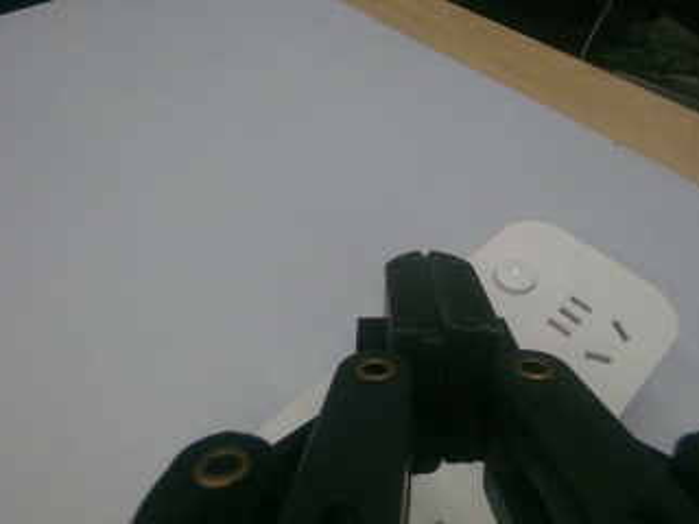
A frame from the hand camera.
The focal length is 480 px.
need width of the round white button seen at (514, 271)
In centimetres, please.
1.4 centimetres, roughly.
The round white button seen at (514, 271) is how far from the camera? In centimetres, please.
Around 16.4 centimetres.
